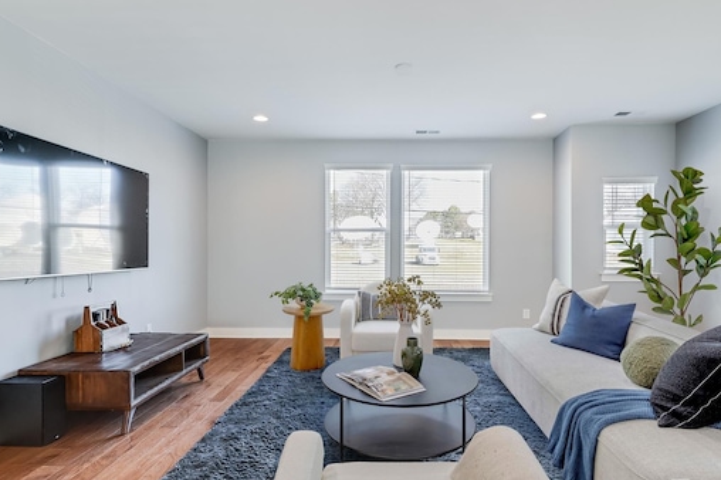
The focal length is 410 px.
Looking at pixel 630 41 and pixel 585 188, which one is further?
pixel 585 188

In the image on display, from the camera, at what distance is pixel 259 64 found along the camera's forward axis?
3192 millimetres

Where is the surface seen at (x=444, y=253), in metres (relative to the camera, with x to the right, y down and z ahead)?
(1.10, 0.18, 5.33)

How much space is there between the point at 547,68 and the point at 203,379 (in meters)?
3.88

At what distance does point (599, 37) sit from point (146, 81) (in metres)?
3.48

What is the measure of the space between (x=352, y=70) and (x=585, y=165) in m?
3.05

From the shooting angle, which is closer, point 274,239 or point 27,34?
point 27,34

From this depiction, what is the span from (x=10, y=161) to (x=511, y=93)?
3750mm

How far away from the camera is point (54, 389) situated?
253 cm

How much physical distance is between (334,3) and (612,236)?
409 centimetres

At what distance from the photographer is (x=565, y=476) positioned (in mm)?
1969

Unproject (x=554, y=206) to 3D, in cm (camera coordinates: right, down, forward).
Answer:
(246, -42, 523)

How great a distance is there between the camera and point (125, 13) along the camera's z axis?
2.55 m

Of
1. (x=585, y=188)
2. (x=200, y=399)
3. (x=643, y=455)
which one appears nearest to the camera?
(x=643, y=455)

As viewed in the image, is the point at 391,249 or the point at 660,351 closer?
the point at 660,351

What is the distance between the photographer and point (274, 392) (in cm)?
330

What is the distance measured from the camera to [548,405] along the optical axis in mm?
2424

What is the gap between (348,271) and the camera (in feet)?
17.6

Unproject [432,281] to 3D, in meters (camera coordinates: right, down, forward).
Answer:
(0.93, 0.55, 5.30)

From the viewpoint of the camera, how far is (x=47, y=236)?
9.08ft

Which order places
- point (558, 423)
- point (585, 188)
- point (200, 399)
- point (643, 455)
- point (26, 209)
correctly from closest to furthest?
point (643, 455) < point (558, 423) < point (26, 209) < point (200, 399) < point (585, 188)

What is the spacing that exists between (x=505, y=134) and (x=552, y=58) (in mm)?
1977

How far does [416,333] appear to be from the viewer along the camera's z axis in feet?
12.2
